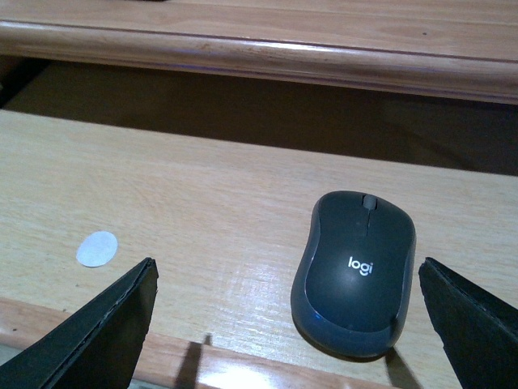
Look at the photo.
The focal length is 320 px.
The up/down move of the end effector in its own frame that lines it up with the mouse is 37 mm down.
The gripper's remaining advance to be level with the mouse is 30 mm.
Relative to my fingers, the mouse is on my right.
